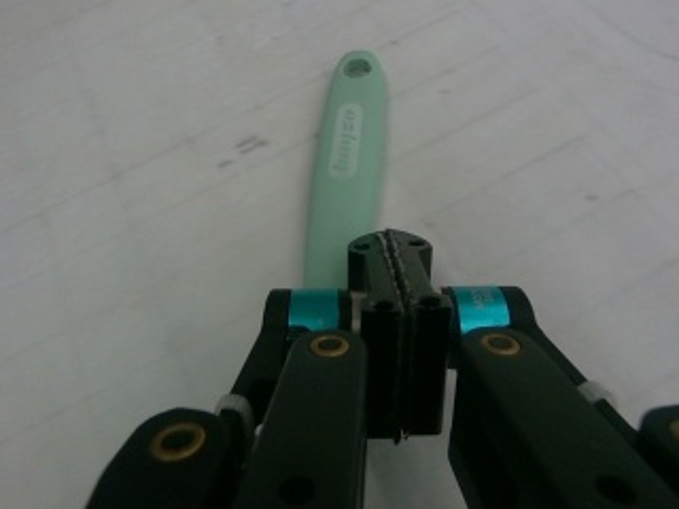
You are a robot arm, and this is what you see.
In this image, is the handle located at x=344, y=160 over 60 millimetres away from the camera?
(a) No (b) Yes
(b) Yes
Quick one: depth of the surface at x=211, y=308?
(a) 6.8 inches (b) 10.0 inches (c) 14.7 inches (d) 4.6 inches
(d) 4.6 inches
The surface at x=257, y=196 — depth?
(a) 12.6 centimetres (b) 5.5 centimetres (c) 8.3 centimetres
(a) 12.6 centimetres
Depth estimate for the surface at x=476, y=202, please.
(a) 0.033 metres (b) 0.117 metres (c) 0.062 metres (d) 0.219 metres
(b) 0.117 metres
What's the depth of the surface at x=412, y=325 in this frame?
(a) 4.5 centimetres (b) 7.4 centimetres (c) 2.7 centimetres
(b) 7.4 centimetres
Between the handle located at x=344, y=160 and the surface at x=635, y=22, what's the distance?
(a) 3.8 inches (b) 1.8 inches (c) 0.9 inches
(a) 3.8 inches
